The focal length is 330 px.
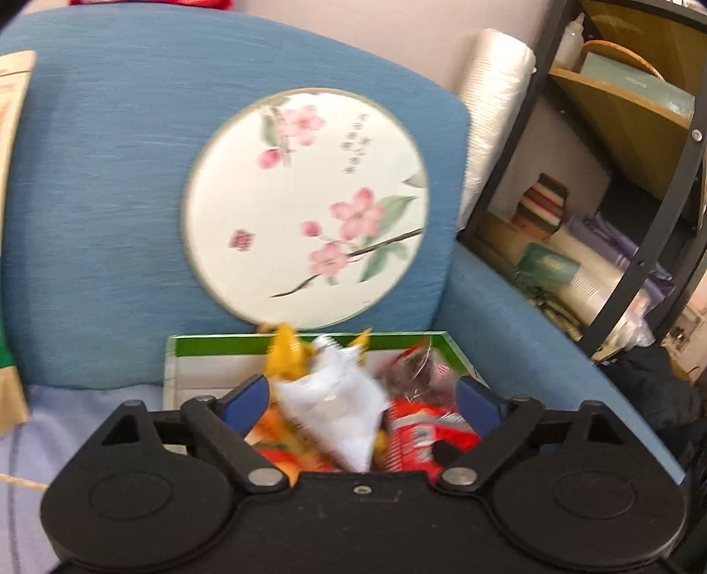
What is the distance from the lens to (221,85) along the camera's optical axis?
193 mm

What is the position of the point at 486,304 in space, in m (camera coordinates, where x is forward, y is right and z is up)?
(0.342, 0.134, -0.003)

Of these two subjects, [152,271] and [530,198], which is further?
[530,198]

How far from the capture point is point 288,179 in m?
0.221

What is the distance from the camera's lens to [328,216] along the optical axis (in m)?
0.249

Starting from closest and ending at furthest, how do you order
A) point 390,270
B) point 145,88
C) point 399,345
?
point 145,88, point 390,270, point 399,345

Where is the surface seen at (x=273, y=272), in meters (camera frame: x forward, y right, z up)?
(0.254, -0.071, 0.024)

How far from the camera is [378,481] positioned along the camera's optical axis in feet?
0.203

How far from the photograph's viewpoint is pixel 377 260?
0.952 ft

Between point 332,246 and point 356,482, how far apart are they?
220mm

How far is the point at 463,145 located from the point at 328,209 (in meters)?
0.198

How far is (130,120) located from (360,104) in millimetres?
172

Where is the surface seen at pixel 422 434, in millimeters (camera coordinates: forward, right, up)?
(219, 42, -93)

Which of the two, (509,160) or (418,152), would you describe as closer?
(418,152)

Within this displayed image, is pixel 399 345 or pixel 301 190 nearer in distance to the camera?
pixel 301 190

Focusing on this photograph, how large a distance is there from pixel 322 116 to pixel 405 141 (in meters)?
0.072

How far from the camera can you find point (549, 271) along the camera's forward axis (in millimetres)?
467

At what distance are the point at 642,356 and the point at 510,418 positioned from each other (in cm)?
66.3

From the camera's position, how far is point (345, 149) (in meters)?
0.226

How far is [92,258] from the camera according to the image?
0.184 meters

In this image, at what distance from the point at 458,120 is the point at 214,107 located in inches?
10.22

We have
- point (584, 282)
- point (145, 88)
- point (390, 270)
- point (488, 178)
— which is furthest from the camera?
point (584, 282)

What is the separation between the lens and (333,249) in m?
0.265
